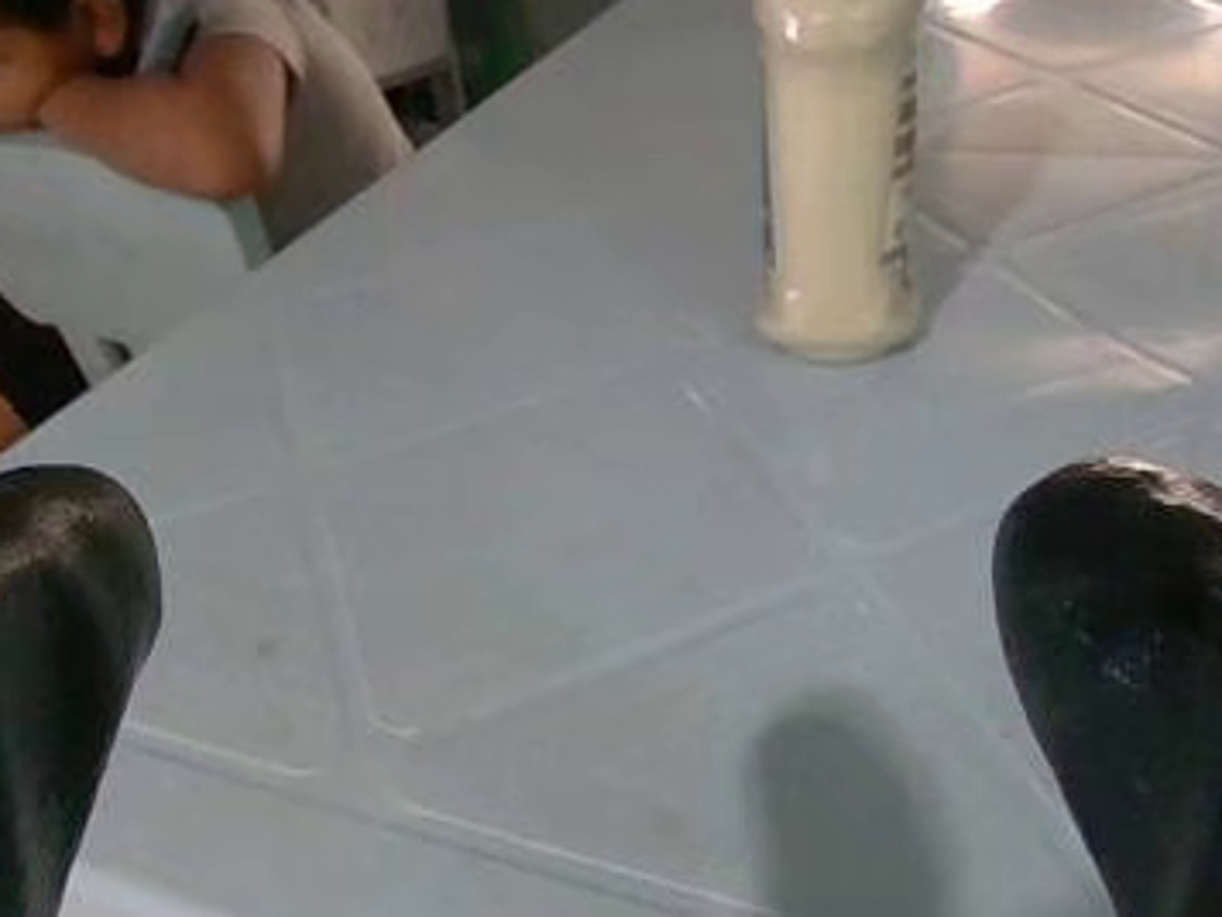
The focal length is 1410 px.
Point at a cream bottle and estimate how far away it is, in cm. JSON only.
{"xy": [842, 70], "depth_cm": 32.3}
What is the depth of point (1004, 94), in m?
0.560
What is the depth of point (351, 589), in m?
0.312
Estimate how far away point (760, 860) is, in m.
0.231
